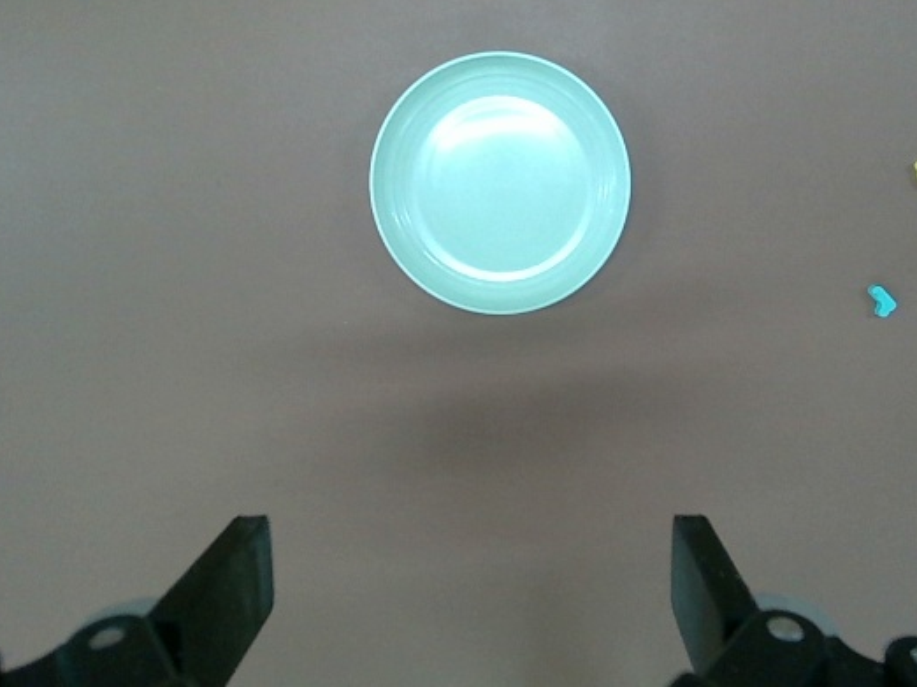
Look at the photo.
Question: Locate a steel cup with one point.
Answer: I can't tell, because I don't see any steel cup.

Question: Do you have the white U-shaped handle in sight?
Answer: nope

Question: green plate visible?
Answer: yep

